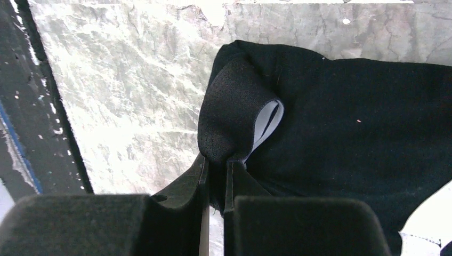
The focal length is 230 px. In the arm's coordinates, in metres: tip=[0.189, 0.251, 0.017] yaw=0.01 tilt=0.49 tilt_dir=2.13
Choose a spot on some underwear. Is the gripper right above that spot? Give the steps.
Underwear: pixel (347, 122)
Going straight down, the gripper lands at: (225, 148)
Gap right in the image ≈ 0.069 m
Gap up in the image ≈ 0.031 m
Image right, in the arm's axes = (cos(yaw), sin(yaw)) = (cos(0.01), sin(0.01)) = (1.000, 0.010)
Image up, in the arm's axes = (-sin(yaw), cos(yaw)) = (-0.010, 1.000)
Move = gap right × image right + gap up × image up = 0.069 × (1.000, 0.010) + 0.031 × (-0.010, 1.000) = (0.069, 0.032) m
Target = tip + move = (0.189, 0.251) + (0.069, 0.032) = (0.258, 0.283) m
Distance to move = √(0.069² + 0.032²) = 0.076 m
Lined up (within 0.02 m)? 0.076 ≥ 0.02, so no
